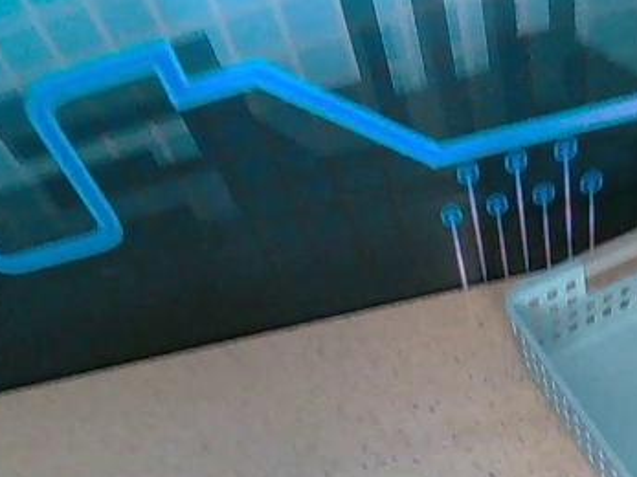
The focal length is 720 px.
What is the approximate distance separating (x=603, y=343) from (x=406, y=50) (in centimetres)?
27.0

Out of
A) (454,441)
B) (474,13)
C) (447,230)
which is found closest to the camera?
(474,13)

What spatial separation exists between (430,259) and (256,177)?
0.170 m

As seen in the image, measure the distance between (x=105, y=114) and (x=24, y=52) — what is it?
0.213ft

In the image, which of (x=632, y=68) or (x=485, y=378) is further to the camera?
(x=485, y=378)

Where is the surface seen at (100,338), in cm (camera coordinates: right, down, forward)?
(-20.7, 9.5, 67.0)

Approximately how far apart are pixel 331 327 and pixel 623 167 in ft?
0.901

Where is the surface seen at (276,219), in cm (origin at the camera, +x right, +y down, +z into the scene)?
(-3.4, -1.5, 58.4)

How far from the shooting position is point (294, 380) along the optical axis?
2.038 feet

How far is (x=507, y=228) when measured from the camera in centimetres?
59.9

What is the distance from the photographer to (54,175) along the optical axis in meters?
0.547

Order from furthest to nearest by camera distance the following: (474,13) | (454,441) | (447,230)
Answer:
1. (447,230)
2. (454,441)
3. (474,13)

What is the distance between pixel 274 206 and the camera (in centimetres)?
57.5

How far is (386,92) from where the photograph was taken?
0.514 metres

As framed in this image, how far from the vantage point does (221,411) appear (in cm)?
61.9

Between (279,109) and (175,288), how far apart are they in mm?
202

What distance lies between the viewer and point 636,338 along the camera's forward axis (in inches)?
21.75

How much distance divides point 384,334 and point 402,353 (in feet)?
0.092

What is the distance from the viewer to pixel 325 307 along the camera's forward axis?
655mm

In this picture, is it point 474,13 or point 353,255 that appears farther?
point 353,255

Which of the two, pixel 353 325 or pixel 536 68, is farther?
pixel 353 325

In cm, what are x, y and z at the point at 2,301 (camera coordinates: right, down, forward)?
(-28.3, 5.7, 63.3)

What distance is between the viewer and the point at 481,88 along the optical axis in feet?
1.688
